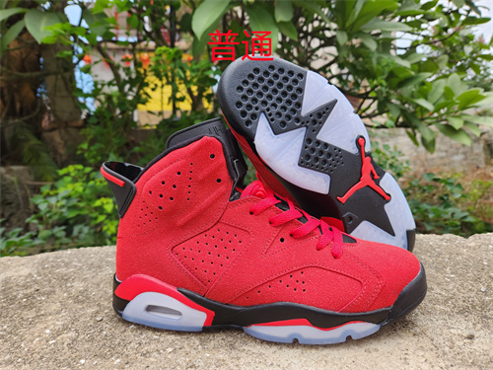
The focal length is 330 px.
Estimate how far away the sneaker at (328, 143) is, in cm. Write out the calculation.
Opposite edges: (234, 61), (411, 251)
Physical span across the view ≈ 36.0 cm
Span in the image = √((411 - 234)² + (251 - 61)²) = 260 px
Depth = focal length · physical span / span in the image = 330 · 36.0 / 260 = 45.7 cm
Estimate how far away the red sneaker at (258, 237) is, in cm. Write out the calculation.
Opposite edges: (117, 231), (423, 266)
Physical span across the view ≈ 29.2 cm
Span in the image = √((423 - 117)² + (266 - 231)²) = 308 px
Depth = focal length · physical span / span in the image = 330 · 29.2 / 308 = 31.3 cm
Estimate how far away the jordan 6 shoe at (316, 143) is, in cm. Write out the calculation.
Opposite edges: (231, 63), (411, 250)
Physical span across the view ≈ 36.1 cm
Span in the image = √((411 - 231)² + (250 - 63)²) = 260 px
Depth = focal length · physical span / span in the image = 330 · 36.1 / 260 = 45.8 cm
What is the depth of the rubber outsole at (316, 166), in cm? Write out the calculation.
Opposite edges: (223, 72), (412, 249)
Physical span across the view ≈ 36.0 cm
Span in the image = √((412 - 223)² + (249 - 72)²) = 259 px
Depth = focal length · physical span / span in the image = 330 · 36.0 / 259 = 45.9 cm
